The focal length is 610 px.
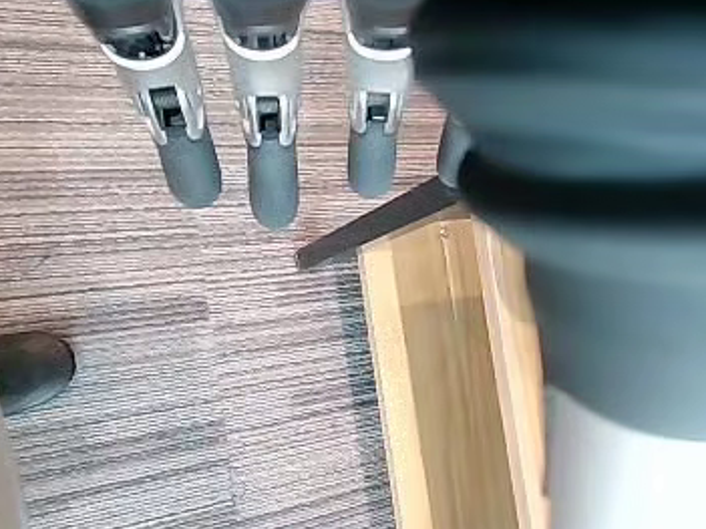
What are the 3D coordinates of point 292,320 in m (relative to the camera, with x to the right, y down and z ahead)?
(-0.058, 0.055, 0.594)

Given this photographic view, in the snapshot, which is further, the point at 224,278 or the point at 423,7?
the point at 224,278

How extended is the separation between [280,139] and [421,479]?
1.423ft

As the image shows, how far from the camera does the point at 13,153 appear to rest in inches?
19.59

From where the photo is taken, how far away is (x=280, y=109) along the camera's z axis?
0.14 meters

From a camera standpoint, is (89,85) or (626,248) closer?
(626,248)

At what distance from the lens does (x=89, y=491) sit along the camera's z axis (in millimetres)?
489

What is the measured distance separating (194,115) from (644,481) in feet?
0.39

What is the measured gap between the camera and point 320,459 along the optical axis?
23.14 inches

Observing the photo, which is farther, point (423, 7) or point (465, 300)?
point (465, 300)

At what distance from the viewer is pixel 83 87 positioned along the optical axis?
1.745 feet

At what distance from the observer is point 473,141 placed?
0.06 meters

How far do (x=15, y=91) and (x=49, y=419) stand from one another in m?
0.28

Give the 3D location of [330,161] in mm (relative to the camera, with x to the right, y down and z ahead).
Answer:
(-22, -107, 638)

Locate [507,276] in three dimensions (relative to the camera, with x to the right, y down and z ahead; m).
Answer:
(0.097, 0.008, 0.388)

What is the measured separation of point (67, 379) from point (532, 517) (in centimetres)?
36.9

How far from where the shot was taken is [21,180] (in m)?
0.50

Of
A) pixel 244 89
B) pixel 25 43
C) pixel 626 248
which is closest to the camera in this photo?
pixel 626 248

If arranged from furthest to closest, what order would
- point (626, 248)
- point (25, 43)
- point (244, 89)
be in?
1. point (25, 43)
2. point (244, 89)
3. point (626, 248)

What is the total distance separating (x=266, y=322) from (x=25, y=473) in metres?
0.25

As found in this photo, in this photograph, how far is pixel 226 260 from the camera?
572 millimetres

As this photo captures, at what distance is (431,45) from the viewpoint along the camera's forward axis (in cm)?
5.8

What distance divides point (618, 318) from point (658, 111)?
19 mm
